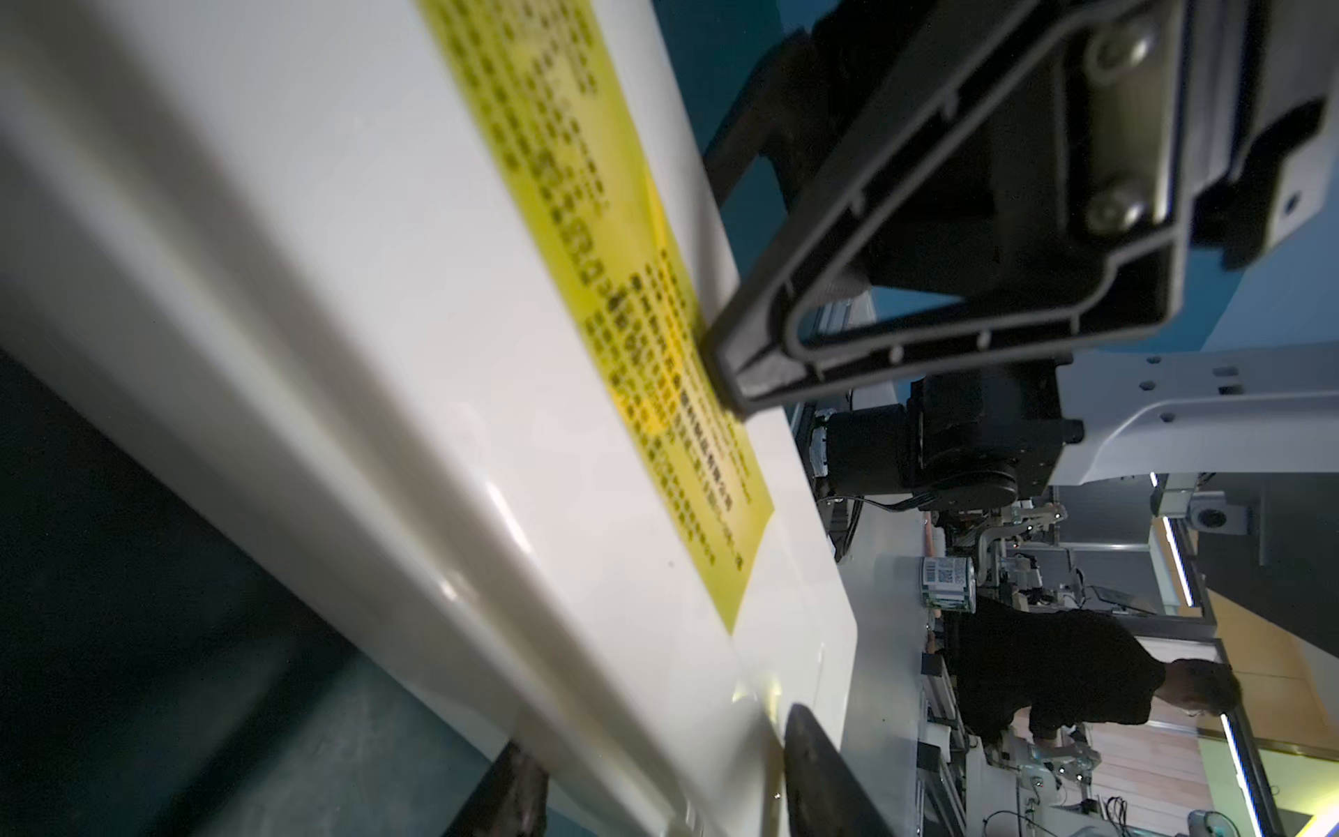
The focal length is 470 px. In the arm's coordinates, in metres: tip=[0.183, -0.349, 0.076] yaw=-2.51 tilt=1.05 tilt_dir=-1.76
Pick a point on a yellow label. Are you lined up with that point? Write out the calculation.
Yellow label: at (527, 56)
Going straight down, the gripper lands at: (662, 715)
Gap right in the picture ~ -0.054 m
Gap up in the picture ~ 0.084 m
Picture right, in the arm's axes = (cos(yaw), sin(yaw)) = (cos(-2.51), sin(-2.51)) = (-0.807, -0.590)
Picture up, in the arm's axes = (-sin(yaw), cos(yaw)) = (0.590, -0.807)
Move = gap right * picture right + gap up * picture up = -0.054 * (-0.807, -0.590) + 0.084 * (0.590, -0.807) = (0.093, -0.036) m
Target = tip + move = (0.183, -0.349) + (0.093, -0.036) = (0.276, -0.385) m
Length of the move = sqrt(0.093**2 + (-0.036)**2) = 0.100 m
Lined up (within 0.02 m)? 0.100 >= 0.02, so no
